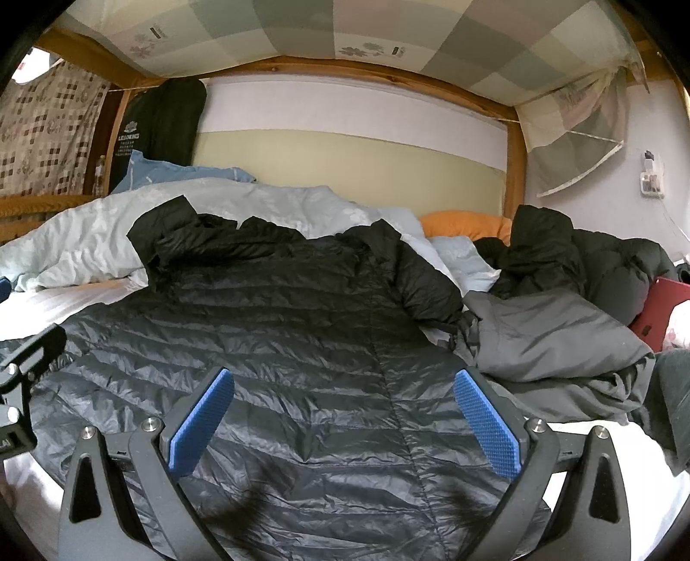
Question: Which is more close to camera, the point at (181, 222) or the point at (529, 111)?
Answer: point at (181, 222)

Question: Say which is more distant from the camera: the point at (190, 291) or the point at (237, 149).
Answer: point at (237, 149)

Question: Depth estimate for the point at (487, 130), please. (in centimetres) Digits only.
Answer: 95.5

Question: i need the depth for the point at (169, 111)
(in centimetres) Digits only.
Answer: 76.9

Question: what depth is the point at (517, 201) at
(in centimetres) Digits only.
Answer: 98.5

